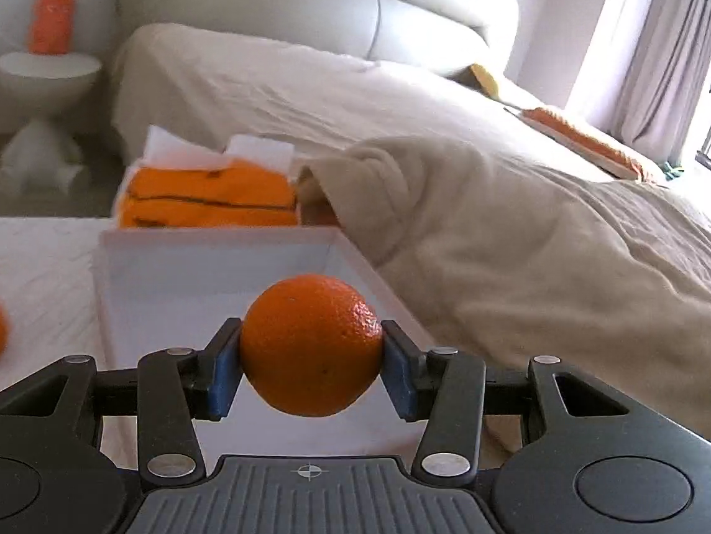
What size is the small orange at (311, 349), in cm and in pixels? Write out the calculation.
Actual span ≈ 4.0 cm
Opposite edges: (311, 274), (311, 416)
Apparent span = 416 - 274 = 142 px
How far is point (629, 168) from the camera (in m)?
1.33
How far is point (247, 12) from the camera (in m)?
1.38
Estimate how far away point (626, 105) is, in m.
2.40
